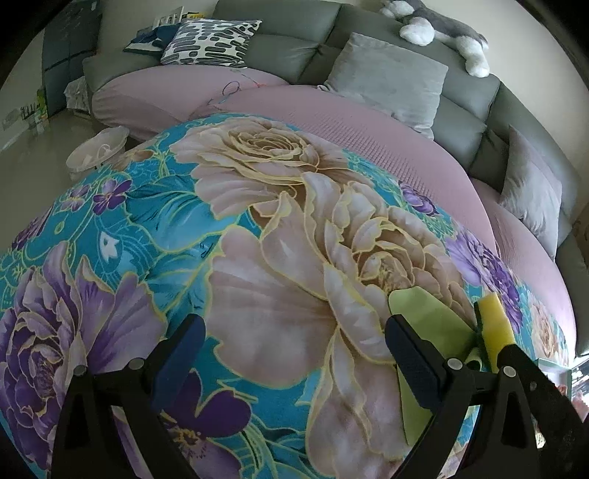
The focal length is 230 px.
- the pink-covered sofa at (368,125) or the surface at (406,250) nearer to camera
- the surface at (406,250)
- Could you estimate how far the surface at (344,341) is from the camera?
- approx. 14.0 centimetres
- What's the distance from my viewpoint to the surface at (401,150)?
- approx. 40.1 centimetres
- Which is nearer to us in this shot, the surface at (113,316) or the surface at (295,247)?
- the surface at (113,316)
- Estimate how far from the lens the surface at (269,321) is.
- approx. 13.8 centimetres
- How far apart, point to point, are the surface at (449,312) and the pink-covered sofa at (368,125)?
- approx. 44.3 centimetres
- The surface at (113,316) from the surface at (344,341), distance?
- approx. 15.6 centimetres
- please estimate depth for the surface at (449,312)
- approx. 15.7 centimetres
